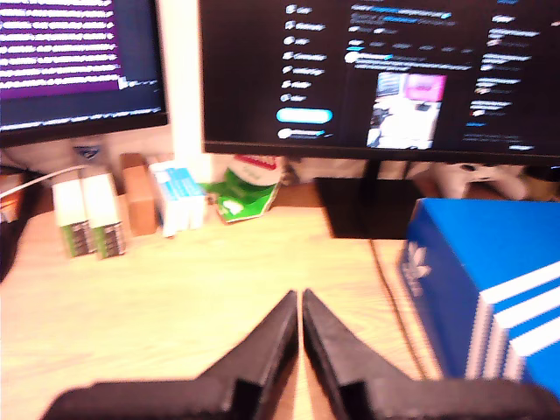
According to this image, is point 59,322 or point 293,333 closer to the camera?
point 293,333

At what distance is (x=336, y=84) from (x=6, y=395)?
1.529 feet

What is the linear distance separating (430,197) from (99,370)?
22.16 inches

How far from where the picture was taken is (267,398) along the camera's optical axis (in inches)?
3.03

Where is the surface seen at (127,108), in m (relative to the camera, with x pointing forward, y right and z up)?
(0.510, -0.209, 0.141)

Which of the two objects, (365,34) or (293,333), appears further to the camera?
(365,34)

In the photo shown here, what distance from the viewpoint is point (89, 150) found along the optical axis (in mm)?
581

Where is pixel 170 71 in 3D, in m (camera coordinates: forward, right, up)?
(0.538, -0.162, 0.199)

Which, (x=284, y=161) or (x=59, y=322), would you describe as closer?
(x=59, y=322)

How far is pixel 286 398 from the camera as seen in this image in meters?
0.102

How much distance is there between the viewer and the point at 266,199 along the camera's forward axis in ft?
2.008

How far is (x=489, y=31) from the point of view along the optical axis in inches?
19.20

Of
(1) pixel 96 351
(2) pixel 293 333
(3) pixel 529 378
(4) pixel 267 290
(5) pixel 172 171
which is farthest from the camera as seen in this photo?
(5) pixel 172 171

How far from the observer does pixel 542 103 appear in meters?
0.537

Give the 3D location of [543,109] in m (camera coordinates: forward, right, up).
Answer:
(0.541, 0.345, 0.148)

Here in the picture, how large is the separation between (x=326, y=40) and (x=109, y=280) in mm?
379

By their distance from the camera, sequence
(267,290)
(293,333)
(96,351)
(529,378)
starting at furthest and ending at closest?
(267,290) → (96,351) → (529,378) → (293,333)

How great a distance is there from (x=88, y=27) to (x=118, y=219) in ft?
0.713

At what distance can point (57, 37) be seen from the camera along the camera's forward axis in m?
0.428

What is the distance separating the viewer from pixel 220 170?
65.1cm

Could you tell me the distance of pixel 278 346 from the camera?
92 mm

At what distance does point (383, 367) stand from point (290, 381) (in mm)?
33

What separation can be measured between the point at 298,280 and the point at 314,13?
1.035 feet
